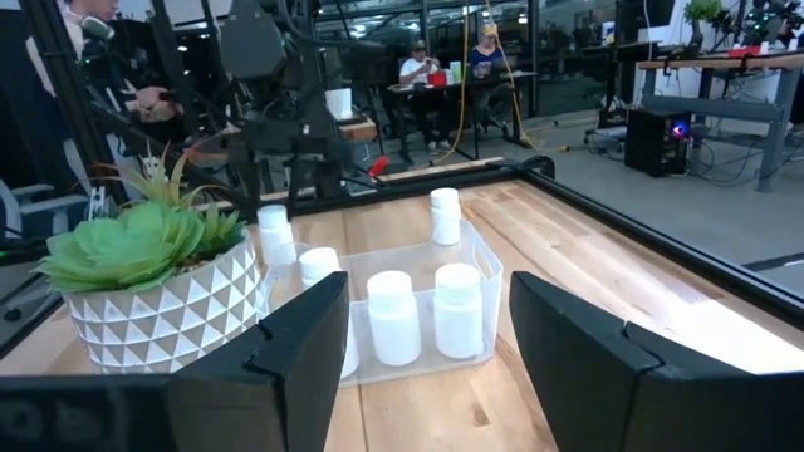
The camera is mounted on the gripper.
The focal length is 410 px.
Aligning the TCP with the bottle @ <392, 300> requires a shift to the left.
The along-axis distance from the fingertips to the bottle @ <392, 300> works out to 7 inches.
